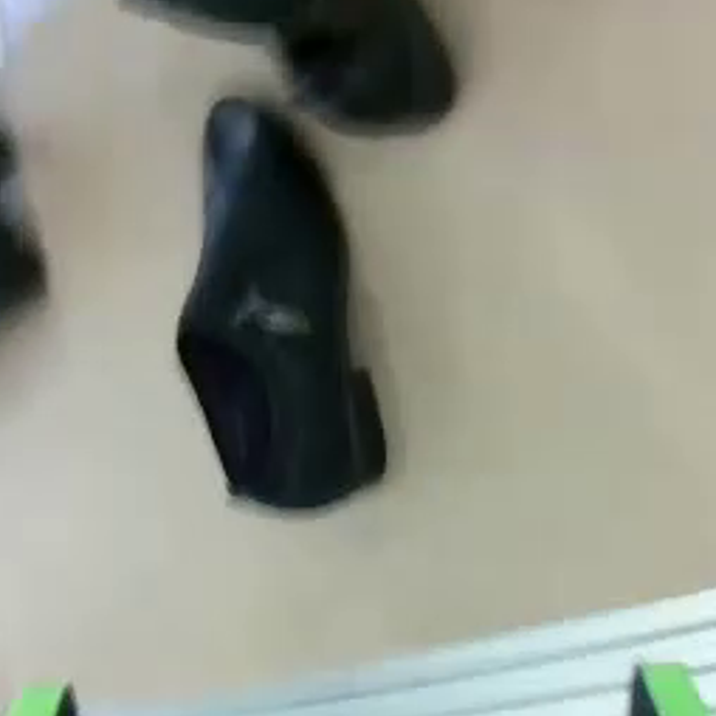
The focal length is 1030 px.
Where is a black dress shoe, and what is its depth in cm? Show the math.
Location: (277, 384)
Opposite edges: (180, 321), (346, 289)
Size in pixels = sqrt((346 - 180)^2 + (321 - 289)^2) = 169 px
True size ≈ 10.3 cm
Depth = focal length * true size / size in pixels = 1030 * 10.3 / 169 = 62.8 cm
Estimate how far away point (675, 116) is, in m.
0.470
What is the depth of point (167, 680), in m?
0.847
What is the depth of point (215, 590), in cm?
77.8
